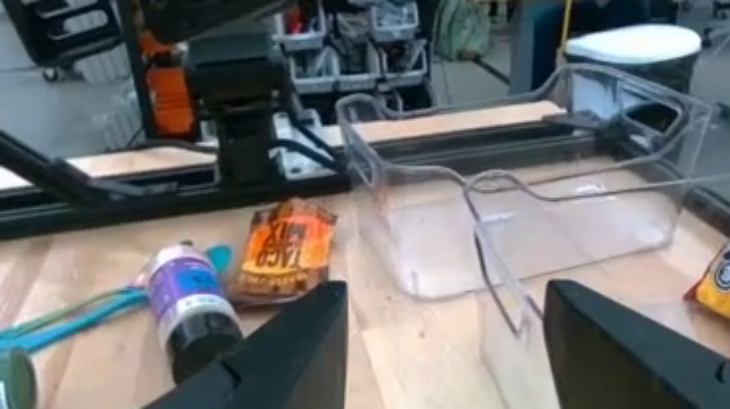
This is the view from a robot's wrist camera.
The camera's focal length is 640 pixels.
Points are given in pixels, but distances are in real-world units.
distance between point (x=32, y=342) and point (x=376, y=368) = 22.9cm
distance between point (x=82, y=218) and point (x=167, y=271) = 19.0cm
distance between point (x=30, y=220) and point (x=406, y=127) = 37.8cm
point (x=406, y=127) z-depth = 70.2cm
